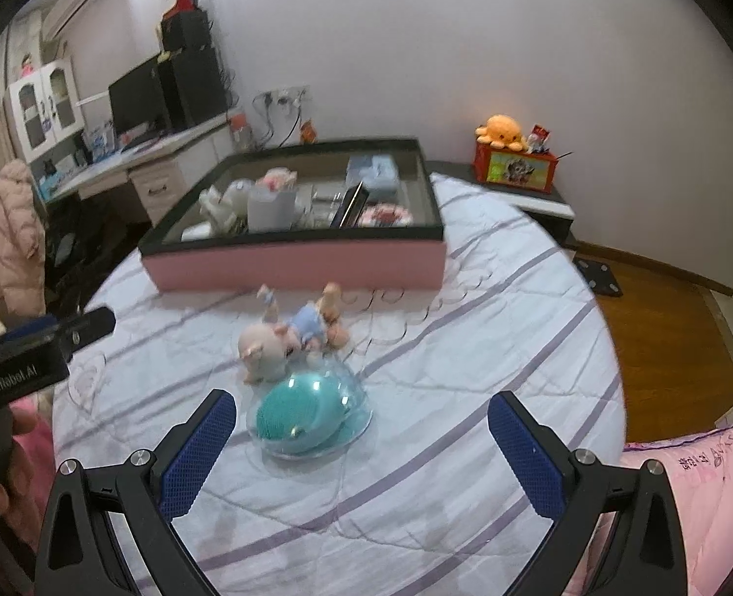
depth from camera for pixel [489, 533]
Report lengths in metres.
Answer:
0.111
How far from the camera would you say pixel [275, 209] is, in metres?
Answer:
0.269
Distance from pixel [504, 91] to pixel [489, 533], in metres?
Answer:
1.401
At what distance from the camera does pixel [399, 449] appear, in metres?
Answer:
0.152
